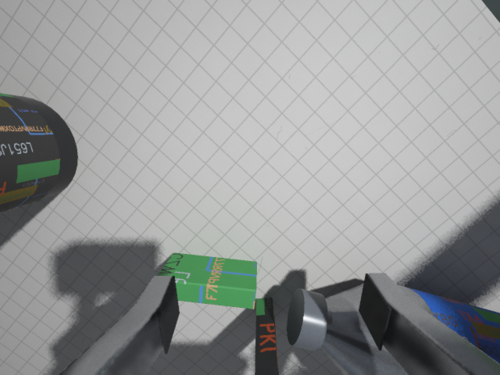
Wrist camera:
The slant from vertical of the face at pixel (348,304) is 7 deg.
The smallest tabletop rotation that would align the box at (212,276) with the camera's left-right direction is 6 deg.
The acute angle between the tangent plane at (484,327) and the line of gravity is 19 deg.
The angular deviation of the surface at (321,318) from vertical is 46 deg.
